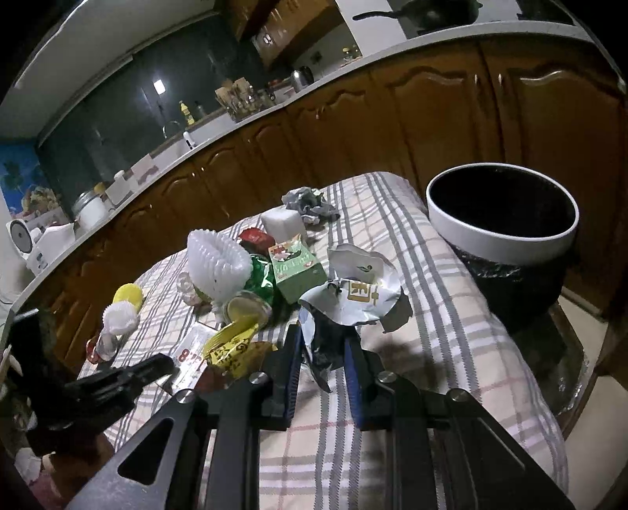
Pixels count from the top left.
1. I'd like to know which is nearer the camera: the crumpled silver foil wrapper at column 353, row 290 or the white-rimmed bin at column 502, row 243.
The crumpled silver foil wrapper, by the look of it.
2. The point at column 285, row 476 is how far from the camera?
I'd say 11.5 cm.
3. Looking at this photo, is the point at column 141, row 294 or the point at column 325, row 155 farther from where the picture was taken?
The point at column 325, row 155 sits farther back.
4. Say the depth of the point at column 345, row 156.
The depth is 112.6 cm.
5. what is distance of the point at column 162, row 325 to the camera
That's 32.8 cm.
